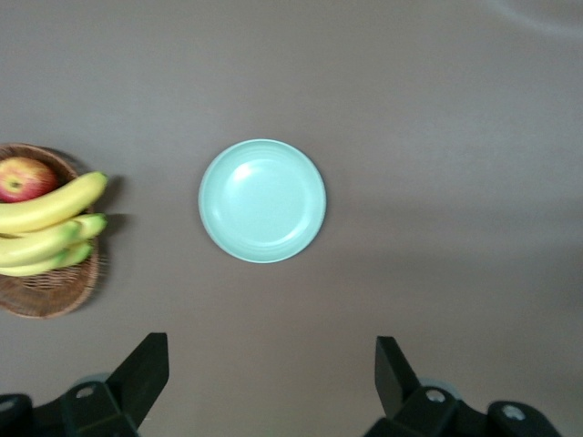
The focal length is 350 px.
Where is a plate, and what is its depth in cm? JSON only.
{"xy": [261, 195], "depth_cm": 58.3}
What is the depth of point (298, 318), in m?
0.625
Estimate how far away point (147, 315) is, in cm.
61.4
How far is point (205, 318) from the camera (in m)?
0.618
